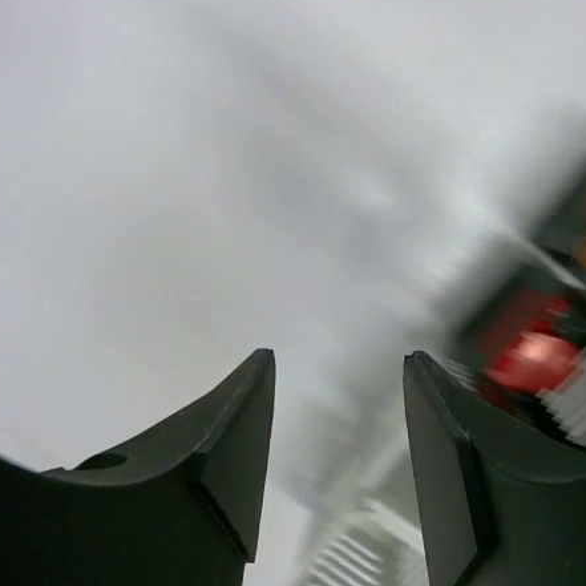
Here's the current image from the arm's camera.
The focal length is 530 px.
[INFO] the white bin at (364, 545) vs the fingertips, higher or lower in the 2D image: lower
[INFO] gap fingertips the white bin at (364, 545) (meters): 0.307
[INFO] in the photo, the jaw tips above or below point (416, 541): above
